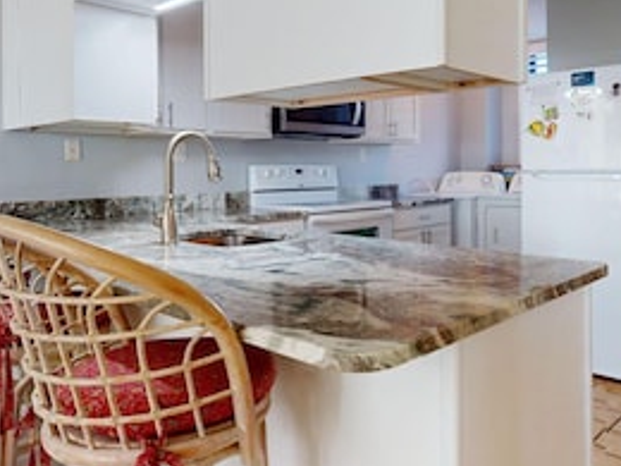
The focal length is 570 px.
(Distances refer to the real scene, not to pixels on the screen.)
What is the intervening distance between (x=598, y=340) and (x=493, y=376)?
2212 millimetres

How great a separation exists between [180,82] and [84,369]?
1.77 meters

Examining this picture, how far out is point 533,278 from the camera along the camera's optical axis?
1182 millimetres

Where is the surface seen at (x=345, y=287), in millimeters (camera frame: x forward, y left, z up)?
(1218, -86, -110)

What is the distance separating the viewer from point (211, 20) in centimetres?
163

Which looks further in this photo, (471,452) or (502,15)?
(502,15)

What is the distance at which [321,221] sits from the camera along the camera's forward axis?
3.27 m

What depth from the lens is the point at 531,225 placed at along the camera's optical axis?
3061 mm

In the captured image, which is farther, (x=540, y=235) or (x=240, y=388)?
(x=540, y=235)

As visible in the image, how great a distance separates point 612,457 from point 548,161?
1.49 metres

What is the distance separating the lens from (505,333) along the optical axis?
108cm

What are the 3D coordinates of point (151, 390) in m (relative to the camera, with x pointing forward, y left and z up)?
(0.95, 0.23, -0.23)

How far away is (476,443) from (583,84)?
2386mm

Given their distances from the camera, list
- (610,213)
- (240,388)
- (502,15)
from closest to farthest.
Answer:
1. (240,388)
2. (502,15)
3. (610,213)

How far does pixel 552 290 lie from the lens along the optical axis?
1086 millimetres

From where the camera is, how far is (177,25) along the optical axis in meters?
2.38

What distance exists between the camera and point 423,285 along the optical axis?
3.89 feet

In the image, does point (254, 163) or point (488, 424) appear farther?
point (254, 163)

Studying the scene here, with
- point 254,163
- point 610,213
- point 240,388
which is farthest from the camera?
point 254,163

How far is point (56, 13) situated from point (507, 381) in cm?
223

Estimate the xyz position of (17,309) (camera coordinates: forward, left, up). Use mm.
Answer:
(1089, 482, -121)

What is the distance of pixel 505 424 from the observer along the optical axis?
109 cm

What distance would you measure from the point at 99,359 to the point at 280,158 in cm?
282
